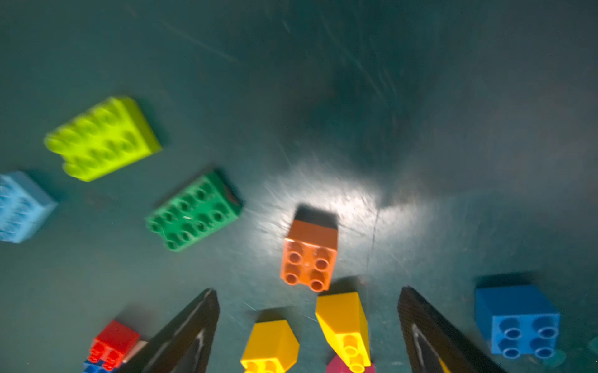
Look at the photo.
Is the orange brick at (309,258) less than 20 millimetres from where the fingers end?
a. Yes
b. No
b. No
